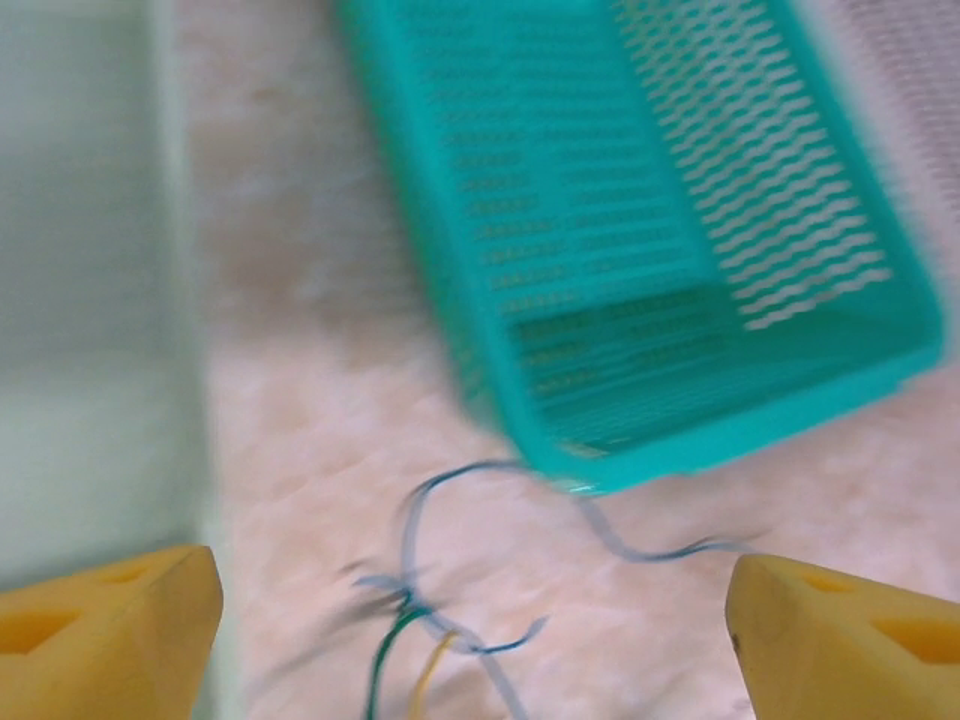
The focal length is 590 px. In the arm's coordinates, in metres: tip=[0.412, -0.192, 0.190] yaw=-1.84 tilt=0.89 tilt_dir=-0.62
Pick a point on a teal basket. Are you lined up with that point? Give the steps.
Teal basket: at (675, 273)
Where the gripper would land if it went straight down: (310, 583)
Error right in the image ≈ 0.204 m
Error up in the image ≈ 0.184 m
Image right, in the arm's axes = (cos(yaw), sin(yaw)) = (cos(-1.84), sin(-1.84)) = (-0.266, -0.964)
Image up, in the arm's axes = (-sin(yaw), cos(yaw)) = (0.964, -0.266)
Move = error right × image right + error up × image up = 0.204 × (-0.266, -0.964) + 0.184 × (0.964, -0.266) = (0.123, -0.246) m
Goal = tip + move = (0.412, -0.192) + (0.123, -0.246) = (0.535, -0.438) m
Length of the move = √(0.123² + (-0.246)²) = 0.275 m
Lined up (within 0.02 m)? 0.275 ≥ 0.02, so no
